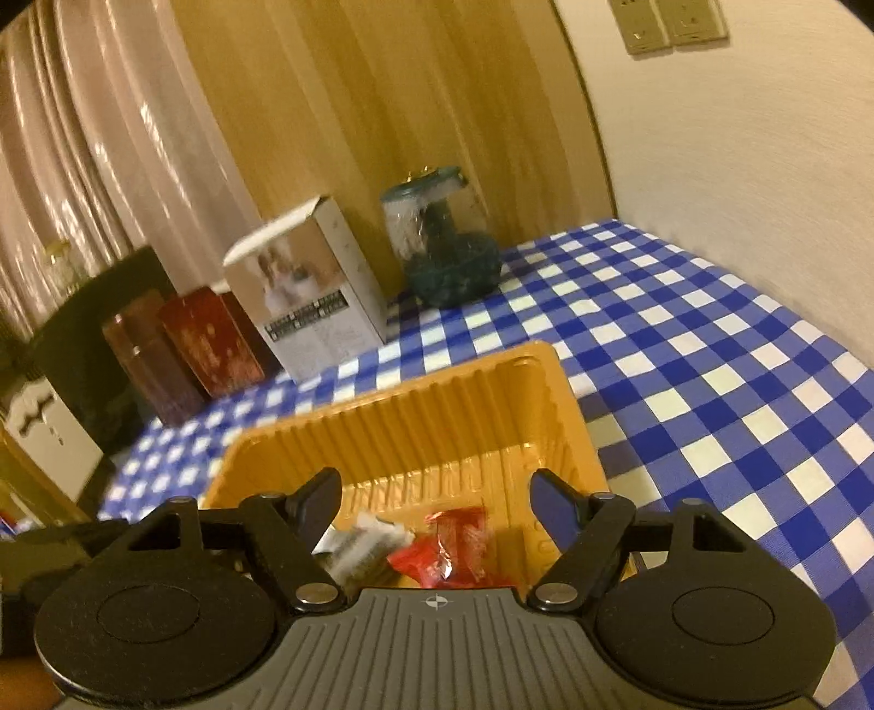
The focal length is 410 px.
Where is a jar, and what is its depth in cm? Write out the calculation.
Position in the image: (447, 252)
Edges: (397, 257), (486, 221)
Span in the image = √((486 − 397)² + (257 − 221)²) = 96 px
Real span ≈ 11.5 cm
Distance = focal length × real span / span in the image = 410 × 11.5 / 96 = 49.1 cm
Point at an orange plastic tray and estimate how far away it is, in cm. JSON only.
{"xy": [462, 435], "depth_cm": 29.2}
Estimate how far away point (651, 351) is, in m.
0.314
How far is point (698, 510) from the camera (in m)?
0.077
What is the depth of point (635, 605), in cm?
5.1
